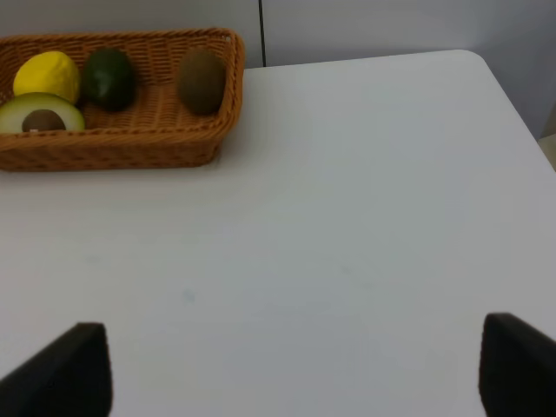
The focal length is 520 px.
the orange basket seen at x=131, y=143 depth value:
48.4 cm.
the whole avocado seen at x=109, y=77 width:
5.6 cm.
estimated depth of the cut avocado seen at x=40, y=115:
52.1 cm.
